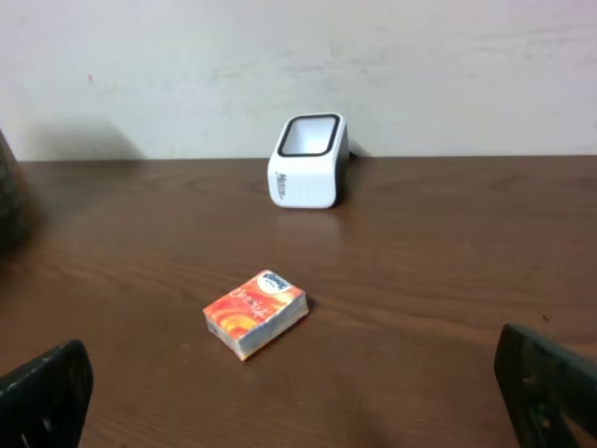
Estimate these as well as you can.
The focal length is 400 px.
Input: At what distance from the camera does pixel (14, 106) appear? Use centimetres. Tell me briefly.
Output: About 85.0 cm from the camera.
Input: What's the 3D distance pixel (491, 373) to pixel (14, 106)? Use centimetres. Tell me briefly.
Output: Approximately 101.1 cm.
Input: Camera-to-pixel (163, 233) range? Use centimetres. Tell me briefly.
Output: 51.9 cm.
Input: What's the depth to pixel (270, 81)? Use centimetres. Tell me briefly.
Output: 62.2 cm, roughly.
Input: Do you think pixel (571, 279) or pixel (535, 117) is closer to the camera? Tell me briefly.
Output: Pixel (571, 279) is closer.
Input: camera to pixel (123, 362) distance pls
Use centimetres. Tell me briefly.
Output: 33.5 cm or so.
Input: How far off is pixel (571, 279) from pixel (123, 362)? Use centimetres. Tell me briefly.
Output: 38.2 cm
